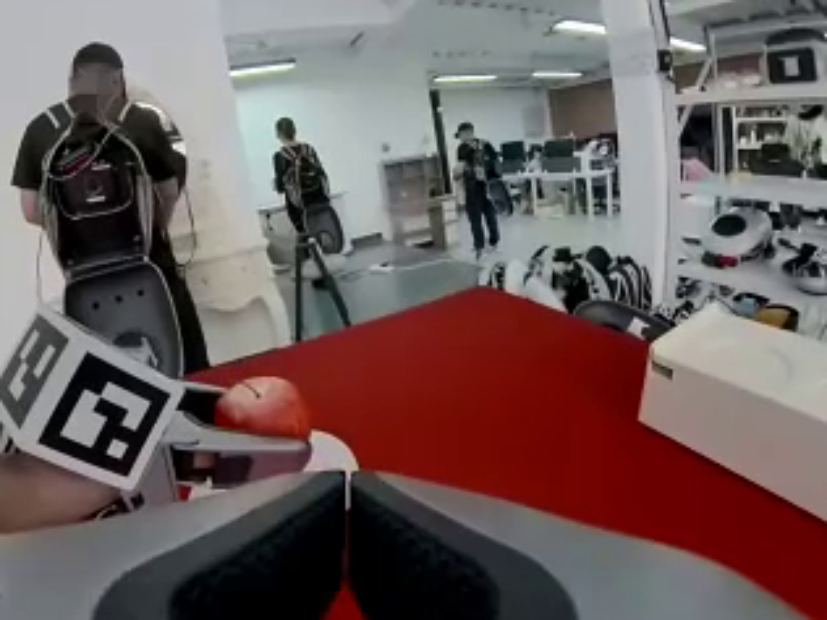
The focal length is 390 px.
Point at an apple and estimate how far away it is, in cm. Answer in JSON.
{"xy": [263, 401], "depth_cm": 29.3}
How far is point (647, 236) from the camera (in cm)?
175.0
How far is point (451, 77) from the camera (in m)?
5.00
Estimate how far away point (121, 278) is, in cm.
105.8
